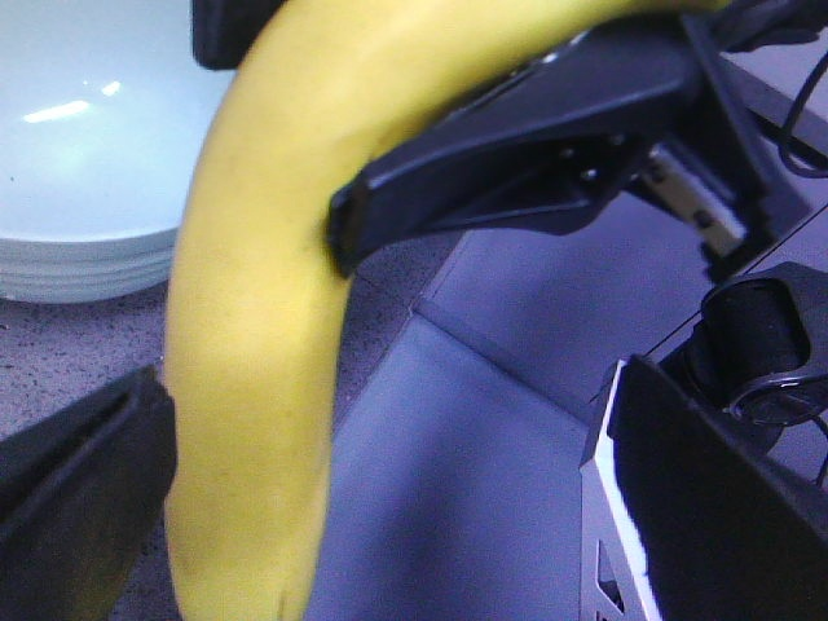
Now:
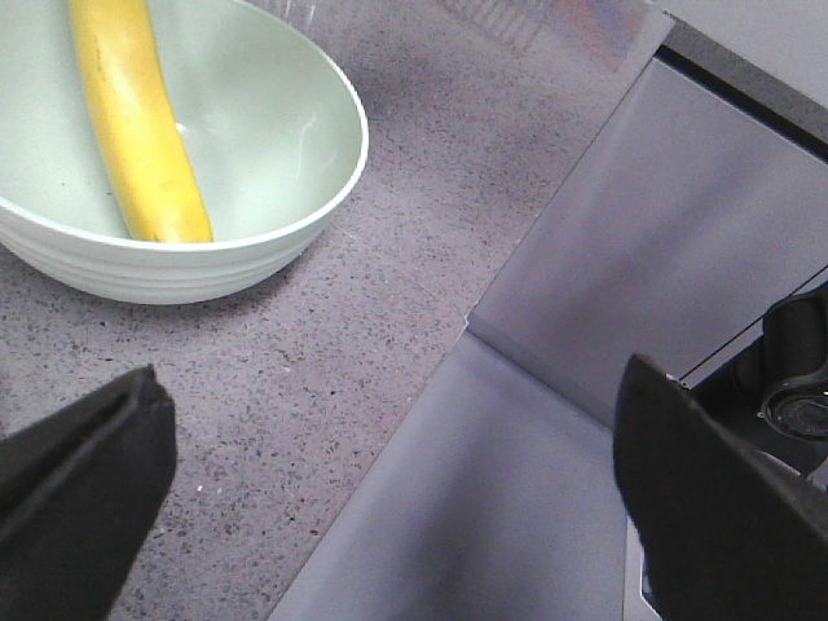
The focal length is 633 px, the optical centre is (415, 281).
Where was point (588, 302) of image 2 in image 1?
[547, 288]
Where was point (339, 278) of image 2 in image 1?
hidden
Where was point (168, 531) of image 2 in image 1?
hidden
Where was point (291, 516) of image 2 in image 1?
hidden
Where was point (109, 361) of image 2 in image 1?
[10, 368]
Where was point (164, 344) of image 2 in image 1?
[75, 347]
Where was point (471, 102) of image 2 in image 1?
hidden
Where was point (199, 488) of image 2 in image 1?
hidden
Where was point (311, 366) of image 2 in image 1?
hidden
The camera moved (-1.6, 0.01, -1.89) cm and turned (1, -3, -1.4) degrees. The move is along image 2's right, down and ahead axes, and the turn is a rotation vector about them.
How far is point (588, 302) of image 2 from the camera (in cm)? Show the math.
Match in image 1: (547, 288)
Lens distortion: small
With the camera's turn undone = (547, 288) rotated by (-1, 3, 1.4) degrees = (582, 303)
Disparity in x = 582 - 588 = -6 px, too small to triangulate
Depth by eye ≈ 116.1 cm
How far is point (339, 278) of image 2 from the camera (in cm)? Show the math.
Match in image 1: hidden, so can't triangulate
Depth by eye ≈ 38.4 cm
